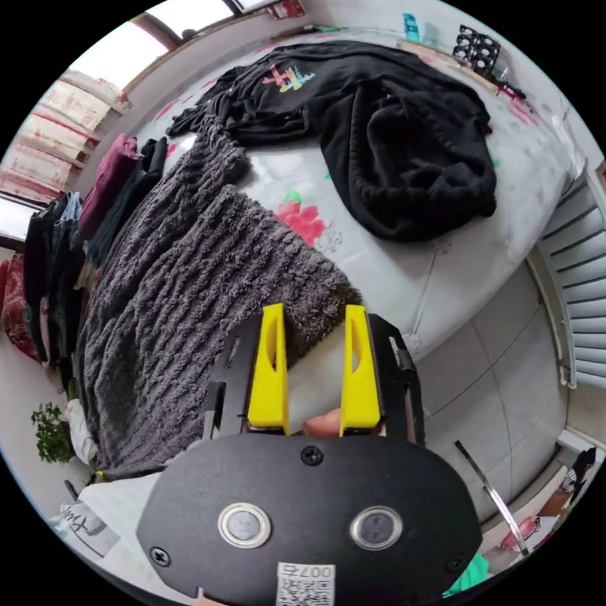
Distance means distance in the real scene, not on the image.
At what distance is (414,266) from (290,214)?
0.563 ft

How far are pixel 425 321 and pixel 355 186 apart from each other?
0.175 metres

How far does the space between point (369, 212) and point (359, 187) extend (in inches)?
1.49

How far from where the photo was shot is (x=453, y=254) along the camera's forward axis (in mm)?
179

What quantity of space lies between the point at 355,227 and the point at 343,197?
43 mm

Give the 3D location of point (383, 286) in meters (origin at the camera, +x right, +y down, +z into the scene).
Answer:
(0.090, -0.019, 0.198)

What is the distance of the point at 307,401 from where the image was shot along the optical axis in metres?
0.203

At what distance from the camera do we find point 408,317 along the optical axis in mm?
187

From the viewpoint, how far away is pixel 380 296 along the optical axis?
0.648ft

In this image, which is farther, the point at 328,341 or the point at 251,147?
the point at 251,147

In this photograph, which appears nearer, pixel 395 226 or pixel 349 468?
pixel 349 468

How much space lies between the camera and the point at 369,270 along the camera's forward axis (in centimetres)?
20.4

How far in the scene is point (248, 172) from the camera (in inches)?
10.89

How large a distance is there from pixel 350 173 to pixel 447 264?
0.162 metres

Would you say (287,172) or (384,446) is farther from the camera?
(287,172)

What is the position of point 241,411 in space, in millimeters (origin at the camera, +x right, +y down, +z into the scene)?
(-23, 41, 62)

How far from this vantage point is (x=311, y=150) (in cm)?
24.9

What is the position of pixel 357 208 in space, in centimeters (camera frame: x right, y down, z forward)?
(6.1, -10.9, 19.5)

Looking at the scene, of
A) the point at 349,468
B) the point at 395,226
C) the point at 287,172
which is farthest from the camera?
the point at 287,172

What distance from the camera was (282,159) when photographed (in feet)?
0.857

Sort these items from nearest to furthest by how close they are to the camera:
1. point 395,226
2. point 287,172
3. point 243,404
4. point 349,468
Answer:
point 349,468, point 243,404, point 395,226, point 287,172

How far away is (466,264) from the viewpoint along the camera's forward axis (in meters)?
0.173
